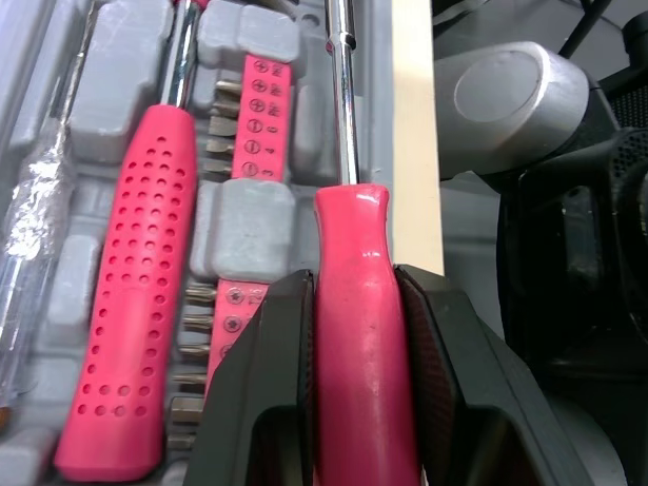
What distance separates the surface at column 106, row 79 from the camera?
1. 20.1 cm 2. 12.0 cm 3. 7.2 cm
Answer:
2. 12.0 cm
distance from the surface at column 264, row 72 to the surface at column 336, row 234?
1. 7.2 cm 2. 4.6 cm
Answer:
1. 7.2 cm
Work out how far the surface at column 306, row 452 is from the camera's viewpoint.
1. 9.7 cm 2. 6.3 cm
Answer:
2. 6.3 cm
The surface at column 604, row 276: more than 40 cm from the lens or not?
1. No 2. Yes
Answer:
1. No
